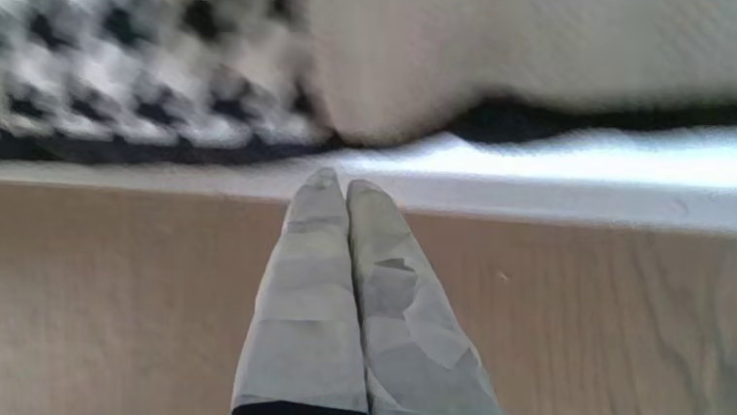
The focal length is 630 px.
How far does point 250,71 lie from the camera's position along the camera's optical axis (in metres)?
0.12

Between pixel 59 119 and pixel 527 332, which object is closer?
pixel 59 119

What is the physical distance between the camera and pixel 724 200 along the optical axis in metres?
0.22

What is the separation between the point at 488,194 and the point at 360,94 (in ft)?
0.42

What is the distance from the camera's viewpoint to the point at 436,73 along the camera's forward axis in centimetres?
11.5

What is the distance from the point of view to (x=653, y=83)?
0.11 metres

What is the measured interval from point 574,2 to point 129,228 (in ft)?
0.89

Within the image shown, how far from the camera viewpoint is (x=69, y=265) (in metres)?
0.33

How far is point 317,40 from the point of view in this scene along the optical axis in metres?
0.12

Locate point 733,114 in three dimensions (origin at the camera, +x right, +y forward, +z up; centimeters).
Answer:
(6.0, 11.3, 1.5)

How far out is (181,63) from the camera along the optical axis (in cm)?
12.5

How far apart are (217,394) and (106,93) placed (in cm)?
21.2

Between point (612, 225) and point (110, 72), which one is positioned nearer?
point (110, 72)

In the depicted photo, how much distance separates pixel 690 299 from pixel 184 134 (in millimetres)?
217

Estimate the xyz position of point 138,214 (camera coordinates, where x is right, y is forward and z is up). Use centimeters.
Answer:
(-12.0, 31.6, -0.3)

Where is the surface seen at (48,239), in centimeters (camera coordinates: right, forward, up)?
(-17.7, 32.8, -1.8)

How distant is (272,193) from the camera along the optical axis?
11.82 inches

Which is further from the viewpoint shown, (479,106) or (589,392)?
(589,392)

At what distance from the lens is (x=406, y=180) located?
24.1cm

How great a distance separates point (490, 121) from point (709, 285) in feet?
0.60
